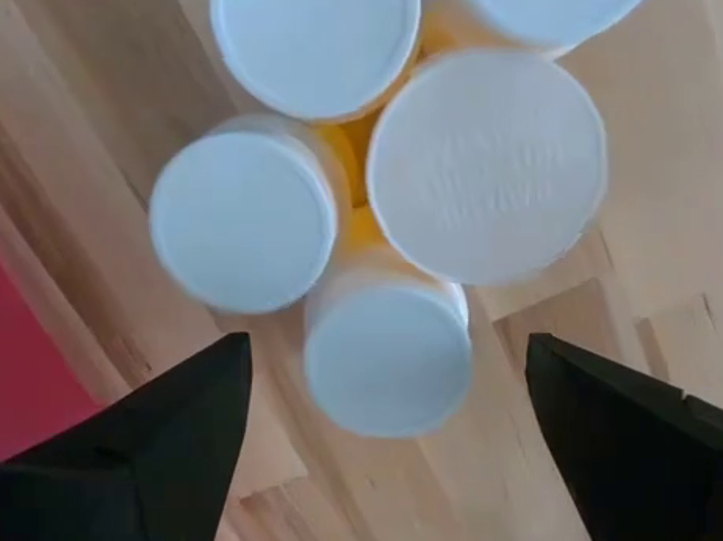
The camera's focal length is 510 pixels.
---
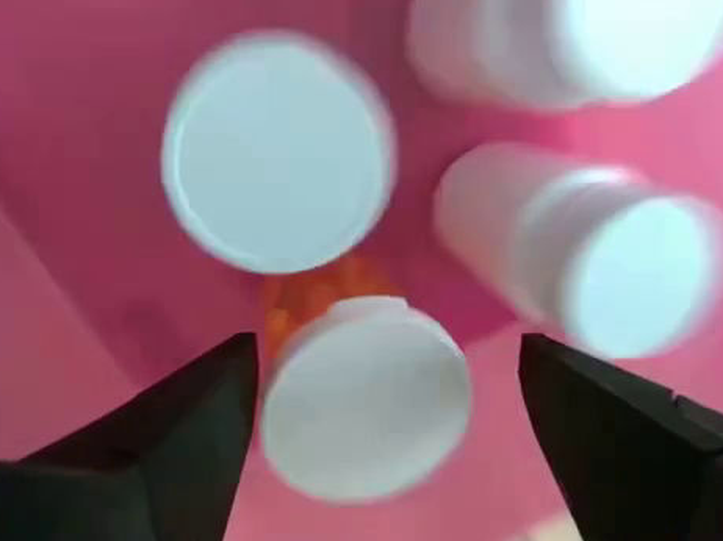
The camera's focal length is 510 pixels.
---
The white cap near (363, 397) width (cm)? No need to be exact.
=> My estimate is 4 cm.
